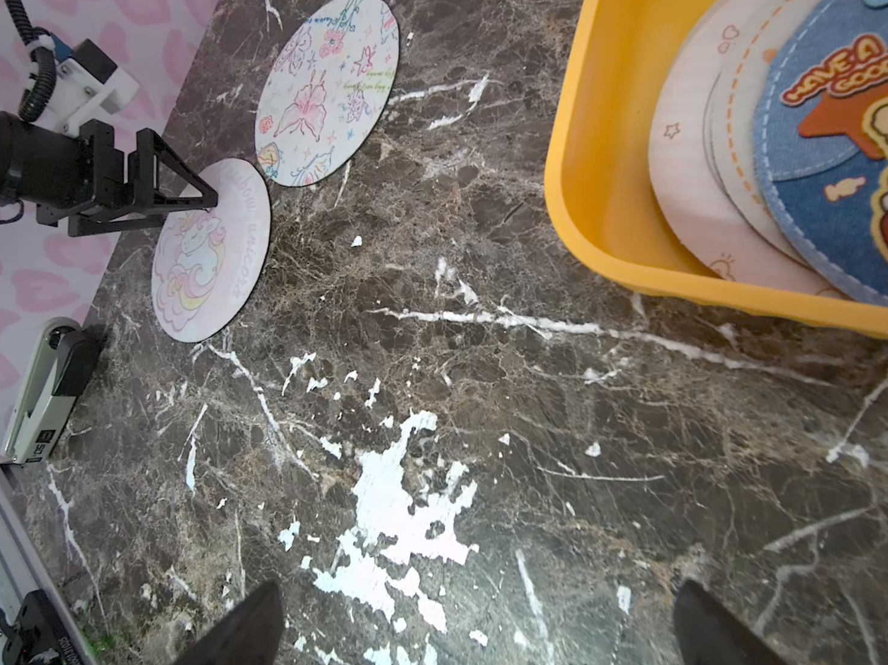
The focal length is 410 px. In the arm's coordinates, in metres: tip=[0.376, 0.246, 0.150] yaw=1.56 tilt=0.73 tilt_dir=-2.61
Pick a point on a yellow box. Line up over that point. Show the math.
Yellow box: pixel (646, 3)
Spot straight below the gripper: (593, 465)
Gap right in the image ≈ 0.038 m
Gap up in the image ≈ 0.250 m
Image right, in the arm's axes = (cos(yaw), sin(yaw)) = (cos(1.56), sin(1.56)) = (0.011, 1.000)
Image up, in the arm's axes = (-sin(yaw), cos(yaw)) = (-1.000, 0.011)
Move = gap right × image right + gap up × image up = 0.038 × (0.011, 1.000) + 0.250 × (-1.000, 0.011) = (-0.250, 0.041) m
Goal = tip + move = (0.376, 0.246) + (-0.250, 0.041) = (0.126, 0.287) m
Distance to move = √((-0.250)² + 0.041²) = 0.253 m
Lined up to begin with (within 0.02 m)? 0.253 ≥ 0.02, so no
